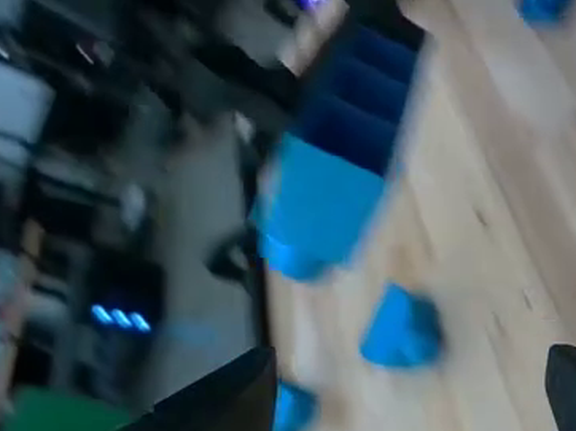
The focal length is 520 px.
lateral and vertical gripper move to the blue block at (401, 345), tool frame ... 18 mm right and 124 mm down
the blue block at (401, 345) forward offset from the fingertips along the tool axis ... 254 mm
